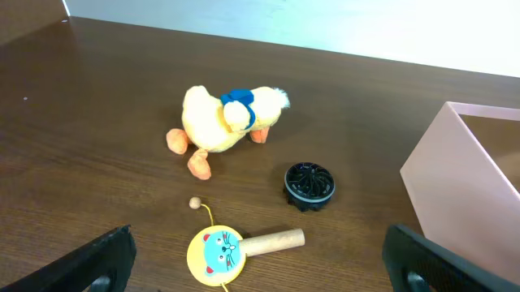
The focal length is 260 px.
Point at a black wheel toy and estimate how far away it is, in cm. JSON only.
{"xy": [309, 186], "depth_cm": 26.7}
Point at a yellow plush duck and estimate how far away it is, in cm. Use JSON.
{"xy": [221, 121], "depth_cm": 28.0}
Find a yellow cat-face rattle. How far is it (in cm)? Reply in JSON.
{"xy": [218, 251], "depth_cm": 22.0}
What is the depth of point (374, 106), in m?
0.426
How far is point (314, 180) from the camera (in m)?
0.272
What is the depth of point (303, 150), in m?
0.337
